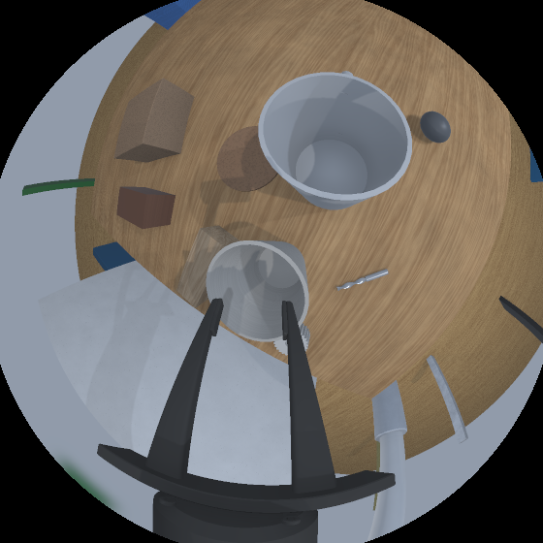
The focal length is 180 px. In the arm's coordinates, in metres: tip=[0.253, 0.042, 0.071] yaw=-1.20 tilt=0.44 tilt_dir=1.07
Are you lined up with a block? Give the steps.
Block: at (201, 262)
Going straight down, the gripper lands at: (290, 259)
Gap right in the picture ≈ -0.099 m
Gap up in the picture ≈ -0.004 m
Picture right, in the arm's axes = (cos(yaw), sin(yaw)) = (cos(-1.20), sin(-1.20)) = (0.362, -0.932)
Picture up, in the arm's axes = (-sin(yaw), cos(yaw)) = (0.932, 0.362)
Move = gap right * picture right + gap up * picture up = -0.099 * (0.362, -0.932) + (-0.004) * (0.932, 0.362) = (-0.040, 0.091) m
New position = tip + move = (0.253, 0.042) + (-0.040, 0.091) = (0.213, 0.133) m
Length of the move = sqrt((-0.040)^2 + 0.091^2) = 0.099 m
Lined up (within 0.02 m)? 0.099 >= 0.02, so no
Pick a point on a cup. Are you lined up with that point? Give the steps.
Cup: at (258, 286)
Going straight down, the gripper lands at: (290, 259)
Gap right in the picture ≈ -0.033 m
Gap up in the picture ≈ -0.033 m
Picture right, in the arm's axes = (cos(yaw), sin(yaw)) = (cos(-1.20), sin(-1.20)) = (0.362, -0.932)
Picture up, in the arm's axes = (-sin(yaw), cos(yaw)) = (0.932, 0.362)
Move = gap right * picture right + gap up * picture up = -0.033 * (0.362, -0.932) + (-0.033) * (0.932, 0.362) = (-0.043, 0.019) m
New position = tip + move = (0.253, 0.042) + (-0.043, 0.019) = (0.210, 0.061) m
Length of the move = sqrt((-0.043)^2 + 0.019^2) = 0.047 m
Lined up (within 0.02 m)? 0.047 >= 0.02, so no
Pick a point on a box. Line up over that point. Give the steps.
Box: at (155, 124)
Going straight down, the gripper lands at: (290, 259)
Gap right in the picture ≈ -0.172 m
Gap up in the picture ≈ 0.186 m
Picture right, in the arm's axes = (cos(yaw), sin(yaw)) = (cos(-1.20), sin(-1.20)) = (0.362, -0.932)
Picture up, in the arm's axes = (-sin(yaw), cos(yaw)) = (0.932, 0.362)
Move = gap right * picture right + gap up * picture up = -0.172 * (0.362, -0.932) + 0.186 * (0.932, 0.362) = (0.111, 0.228) m
New position = tip + move = (0.253, 0.042) + (0.111, 0.228) = (0.364, 0.270) m
Length of the move = sqrt(0.111^2 + 0.228^2) = 0.254 m
Lined up before the move (within 0.02 m)? 0.254 >= 0.02, so no
